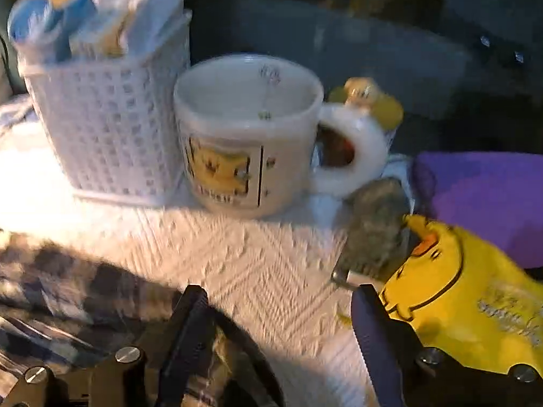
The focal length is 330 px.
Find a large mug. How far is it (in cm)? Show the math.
Pixel: (255, 174)
Edge pixels: (182, 150), (357, 109)
Span in pixels = sqrt((357 - 182)^2 + (150 - 109)^2) = 180 px
Real span ≈ 11.3 cm
Distance from the camera = focal length * real span / span in pixels = 330 * 11.3 / 180 = 20.7 cm
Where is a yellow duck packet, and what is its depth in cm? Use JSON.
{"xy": [466, 300], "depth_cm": 12.8}
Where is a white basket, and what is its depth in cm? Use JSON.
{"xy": [106, 114], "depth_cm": 17.3}
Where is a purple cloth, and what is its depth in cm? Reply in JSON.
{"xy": [520, 203], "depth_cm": 22.5}
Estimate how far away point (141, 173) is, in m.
0.211
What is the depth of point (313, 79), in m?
0.215
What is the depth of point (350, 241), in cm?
19.3
